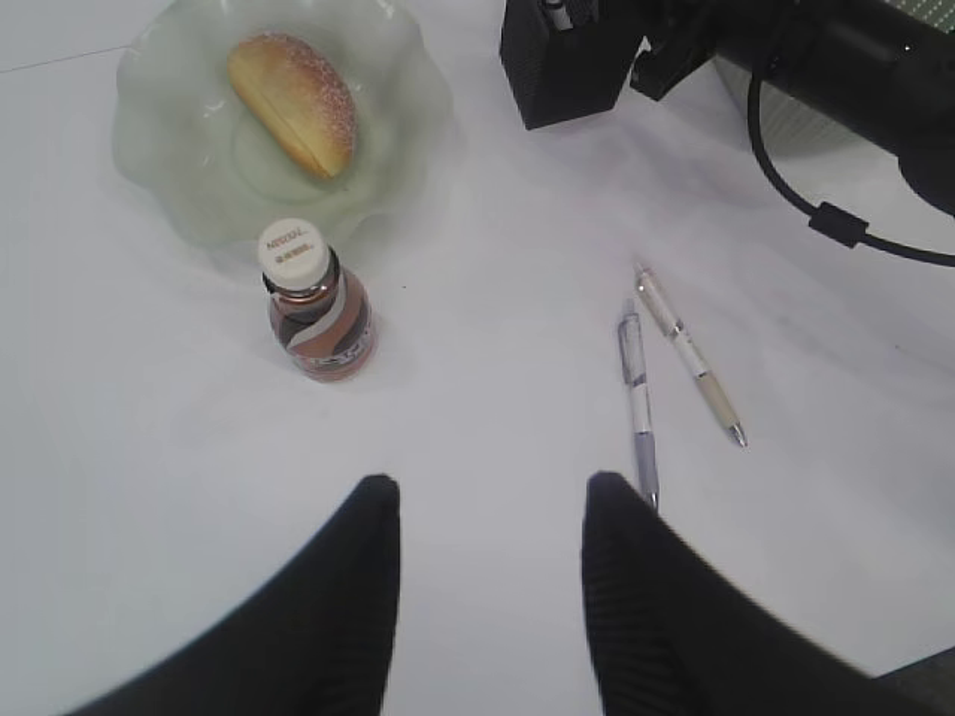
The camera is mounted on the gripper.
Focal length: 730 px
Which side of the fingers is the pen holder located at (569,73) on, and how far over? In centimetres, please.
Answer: right by 5.6
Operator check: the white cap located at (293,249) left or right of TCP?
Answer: left
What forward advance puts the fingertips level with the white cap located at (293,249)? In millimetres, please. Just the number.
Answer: 233
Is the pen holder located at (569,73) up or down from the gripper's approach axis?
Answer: up
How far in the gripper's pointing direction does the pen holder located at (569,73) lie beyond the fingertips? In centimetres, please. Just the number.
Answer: 42.8
